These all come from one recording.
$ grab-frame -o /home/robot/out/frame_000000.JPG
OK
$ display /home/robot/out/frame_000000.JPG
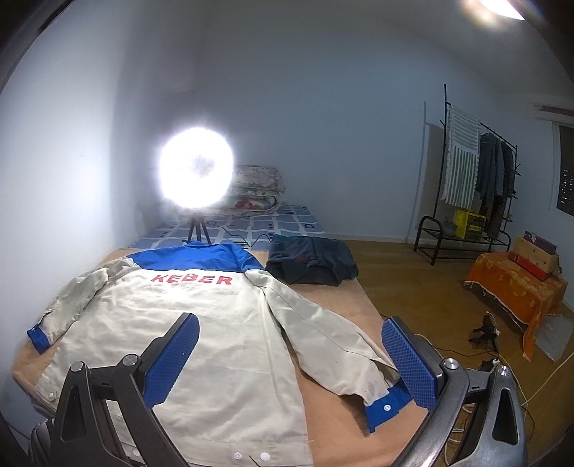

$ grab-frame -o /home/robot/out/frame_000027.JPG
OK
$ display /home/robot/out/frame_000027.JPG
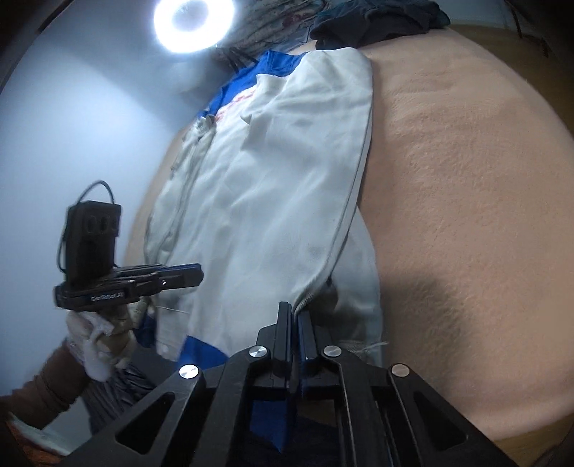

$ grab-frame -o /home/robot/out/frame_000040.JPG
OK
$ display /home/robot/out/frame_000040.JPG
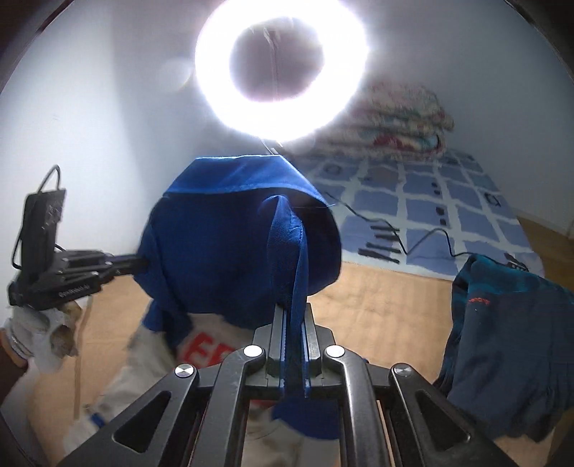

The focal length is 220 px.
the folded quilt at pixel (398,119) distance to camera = 0.619 m
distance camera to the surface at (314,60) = 0.235 m
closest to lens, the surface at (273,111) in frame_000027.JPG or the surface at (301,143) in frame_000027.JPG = the surface at (301,143) in frame_000027.JPG
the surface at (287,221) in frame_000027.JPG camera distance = 0.166 m
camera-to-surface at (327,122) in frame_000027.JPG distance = 0.187 m
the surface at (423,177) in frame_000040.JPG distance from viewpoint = 0.611 m
